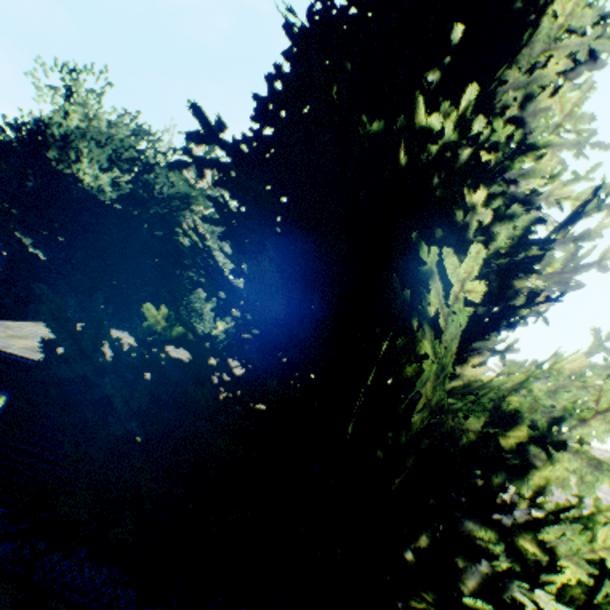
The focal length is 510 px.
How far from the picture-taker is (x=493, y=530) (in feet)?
16.2

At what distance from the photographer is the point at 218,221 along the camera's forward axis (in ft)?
28.6

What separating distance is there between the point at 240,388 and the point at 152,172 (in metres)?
27.9

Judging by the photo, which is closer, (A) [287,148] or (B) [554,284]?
(A) [287,148]

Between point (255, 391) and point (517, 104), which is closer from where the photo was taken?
point (517, 104)

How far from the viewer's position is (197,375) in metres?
5.20

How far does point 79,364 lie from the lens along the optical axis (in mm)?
5074

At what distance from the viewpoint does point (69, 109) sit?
98.4 ft

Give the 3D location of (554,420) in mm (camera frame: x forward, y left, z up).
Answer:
(4846, -2472, -1137)

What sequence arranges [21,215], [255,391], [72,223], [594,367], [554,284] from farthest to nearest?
[72,223]
[21,215]
[255,391]
[554,284]
[594,367]

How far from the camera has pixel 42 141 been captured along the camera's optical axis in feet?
94.9

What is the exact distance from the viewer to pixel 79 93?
98.4ft

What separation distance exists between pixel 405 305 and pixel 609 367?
312cm

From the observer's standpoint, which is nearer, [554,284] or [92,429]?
[92,429]

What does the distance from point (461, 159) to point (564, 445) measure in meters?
3.81

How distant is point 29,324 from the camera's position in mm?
18549

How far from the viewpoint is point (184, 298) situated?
1238 inches

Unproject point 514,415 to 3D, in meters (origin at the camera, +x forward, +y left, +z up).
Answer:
(4.65, -1.97, -1.03)

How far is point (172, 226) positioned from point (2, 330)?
17.6 meters

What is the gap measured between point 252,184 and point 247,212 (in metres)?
1.50

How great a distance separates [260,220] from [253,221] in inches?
28.8

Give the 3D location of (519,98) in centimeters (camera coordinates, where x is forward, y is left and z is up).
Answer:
(793, -352, 339)

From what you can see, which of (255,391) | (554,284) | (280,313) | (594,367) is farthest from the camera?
(255,391)
